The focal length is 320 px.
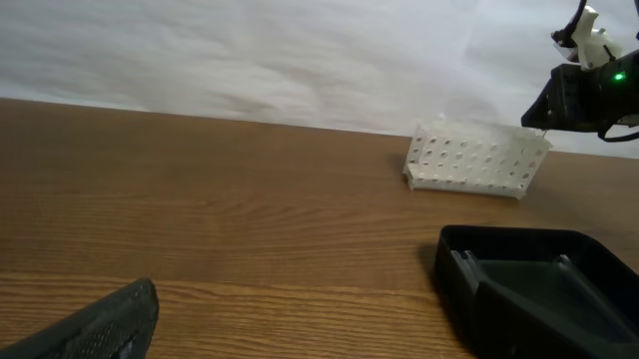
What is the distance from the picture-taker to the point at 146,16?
1.702ft

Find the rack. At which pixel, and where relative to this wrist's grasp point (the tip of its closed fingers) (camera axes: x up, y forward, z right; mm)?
[477,160], offset (65, 368, 237)

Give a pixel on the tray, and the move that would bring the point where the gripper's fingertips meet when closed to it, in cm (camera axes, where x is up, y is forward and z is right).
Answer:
(539, 289), offset (-7.8, 23.6, 23.5)

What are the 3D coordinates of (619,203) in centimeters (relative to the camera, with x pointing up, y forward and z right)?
(-3.8, 51.2, 48.8)

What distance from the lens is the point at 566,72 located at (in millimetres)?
353

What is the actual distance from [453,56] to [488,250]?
1.220ft

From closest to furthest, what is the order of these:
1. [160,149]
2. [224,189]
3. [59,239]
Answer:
[59,239]
[224,189]
[160,149]

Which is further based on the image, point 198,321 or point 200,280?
point 200,280

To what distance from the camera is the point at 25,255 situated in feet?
0.96

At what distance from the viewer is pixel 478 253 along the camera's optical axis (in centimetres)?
35.0

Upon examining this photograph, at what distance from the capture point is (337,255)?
34.2 cm

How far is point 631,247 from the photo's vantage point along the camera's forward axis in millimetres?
416

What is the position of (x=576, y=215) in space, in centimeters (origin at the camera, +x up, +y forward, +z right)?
(-5.2, 46.8, 38.4)

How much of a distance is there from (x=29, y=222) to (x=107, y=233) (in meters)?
0.08

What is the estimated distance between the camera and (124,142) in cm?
49.2

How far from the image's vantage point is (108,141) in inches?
19.15

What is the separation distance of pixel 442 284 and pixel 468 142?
22.5 cm

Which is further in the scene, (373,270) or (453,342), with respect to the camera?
(373,270)

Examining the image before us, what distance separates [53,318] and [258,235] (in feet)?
0.60
